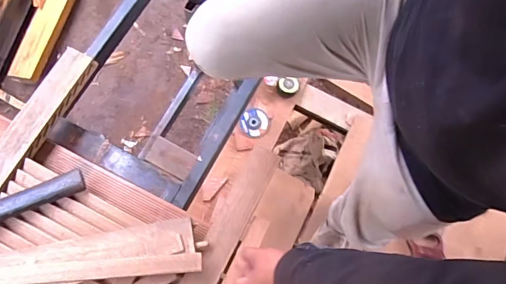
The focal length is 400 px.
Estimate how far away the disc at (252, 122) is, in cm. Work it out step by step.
Endpoints: (238, 122), (269, 122)
Physical size ≈ 10.3 cm
Size in pixels = 269 − 238 = 31 px
Depth = focal length × physical size / size in pixels = 400 × 10.3 / 31 = 132.9 cm
